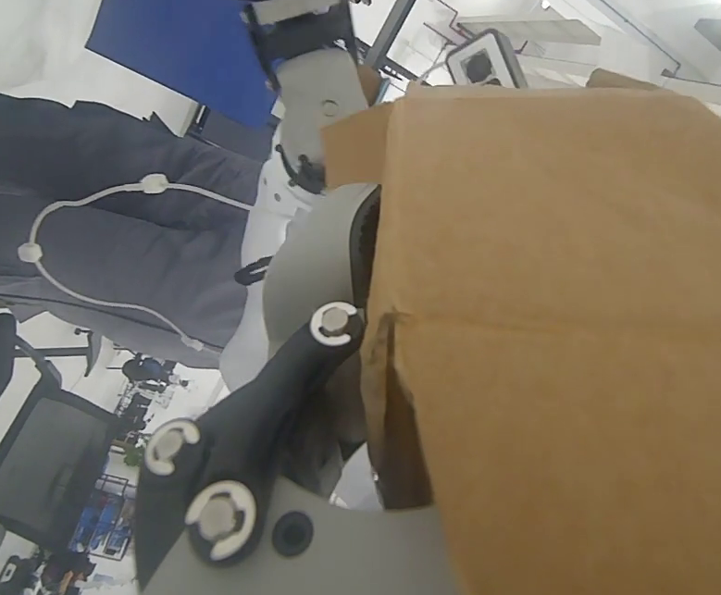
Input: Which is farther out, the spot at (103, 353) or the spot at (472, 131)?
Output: spot at (103, 353)
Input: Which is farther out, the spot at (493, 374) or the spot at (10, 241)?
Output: spot at (10, 241)
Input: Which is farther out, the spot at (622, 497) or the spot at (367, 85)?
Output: spot at (367, 85)
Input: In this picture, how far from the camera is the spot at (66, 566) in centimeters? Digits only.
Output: 486.9
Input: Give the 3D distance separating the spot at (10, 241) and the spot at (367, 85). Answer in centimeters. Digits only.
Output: 72.2
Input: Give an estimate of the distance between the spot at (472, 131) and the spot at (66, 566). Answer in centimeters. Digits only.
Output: 626.4
